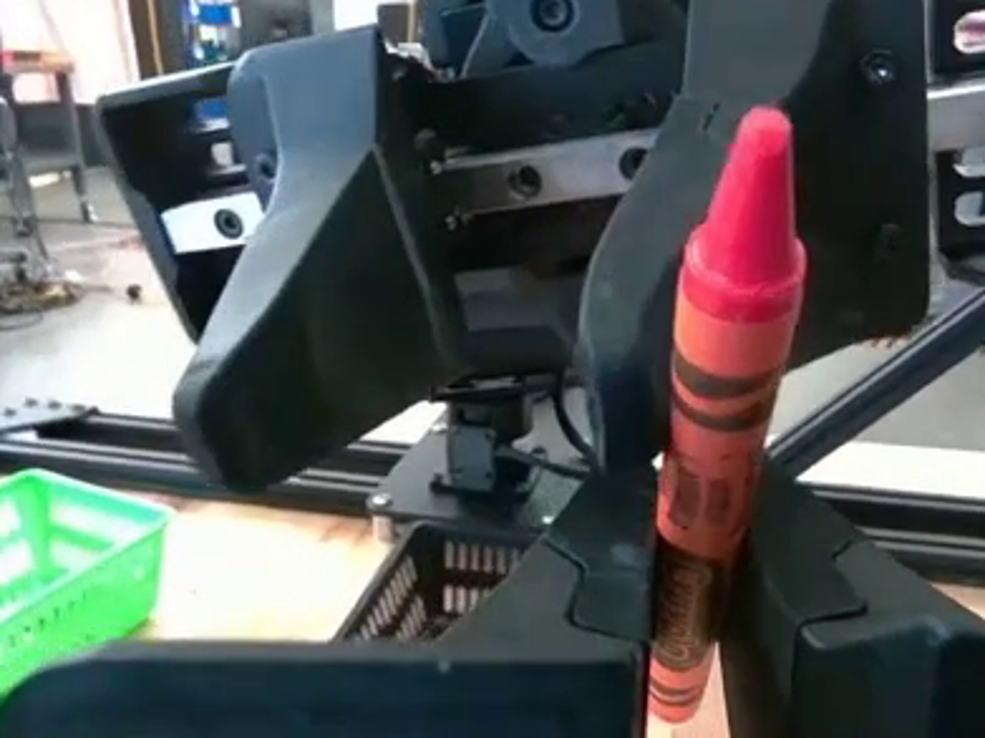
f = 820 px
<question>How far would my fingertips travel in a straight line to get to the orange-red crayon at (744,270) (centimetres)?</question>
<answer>About 5.4 centimetres from the orange-red crayon at (744,270).</answer>
